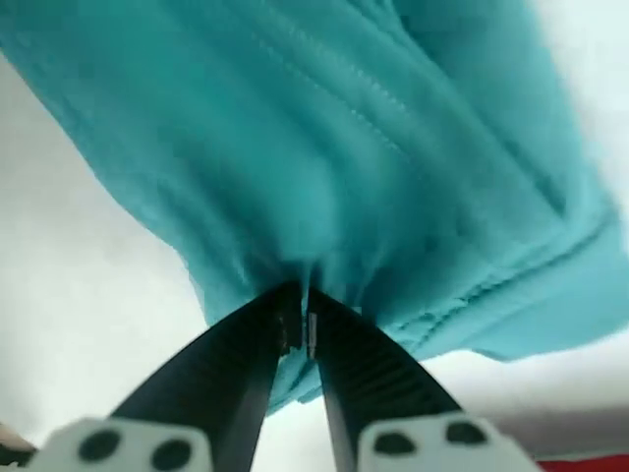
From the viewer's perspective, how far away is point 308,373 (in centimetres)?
15.1

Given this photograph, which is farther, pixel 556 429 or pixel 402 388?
pixel 556 429

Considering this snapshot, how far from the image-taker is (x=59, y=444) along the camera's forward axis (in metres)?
0.070

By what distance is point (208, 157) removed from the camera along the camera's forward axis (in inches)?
4.93

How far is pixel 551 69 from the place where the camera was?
10.5 cm

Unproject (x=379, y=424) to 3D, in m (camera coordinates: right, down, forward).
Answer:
(0.013, 0.035, 0.080)

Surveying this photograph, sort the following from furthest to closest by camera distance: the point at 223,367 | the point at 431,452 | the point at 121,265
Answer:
1. the point at 121,265
2. the point at 223,367
3. the point at 431,452

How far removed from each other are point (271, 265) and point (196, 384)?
0.053m

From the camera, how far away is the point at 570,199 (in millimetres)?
116

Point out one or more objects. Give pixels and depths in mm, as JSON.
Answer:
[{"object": "teal shirt", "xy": [335, 147], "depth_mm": 119}]

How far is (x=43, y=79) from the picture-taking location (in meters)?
0.119

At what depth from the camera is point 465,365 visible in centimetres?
15.3

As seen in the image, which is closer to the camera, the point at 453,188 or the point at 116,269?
the point at 453,188

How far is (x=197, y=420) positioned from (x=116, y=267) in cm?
8.5

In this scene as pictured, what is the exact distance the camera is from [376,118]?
115 millimetres

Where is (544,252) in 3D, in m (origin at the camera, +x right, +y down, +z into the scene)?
(0.065, 0.006, 0.124)

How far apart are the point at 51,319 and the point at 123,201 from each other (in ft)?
0.215

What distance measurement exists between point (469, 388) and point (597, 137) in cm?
9.3
